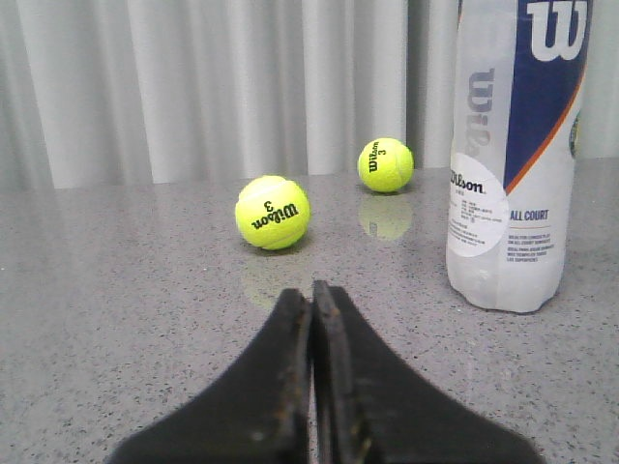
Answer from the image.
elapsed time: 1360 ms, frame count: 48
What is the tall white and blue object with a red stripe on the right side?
It is a Wilson tennis ball can.

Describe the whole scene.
Yellow-green tennis balls and a tall Wilson can stand on a grey speckled surface. Behind them is a pale backdrop with vertical folds. A dark, blurry gripper reaches in from the bottom of the view.

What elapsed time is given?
The elapsed time given is 1360 ms.

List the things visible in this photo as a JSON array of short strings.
["tennis balls", "tennis ball can", "grey speckled surface", "white pleated backdrop", "dark gripper"]

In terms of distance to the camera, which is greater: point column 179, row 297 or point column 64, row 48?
Point column 64, row 48

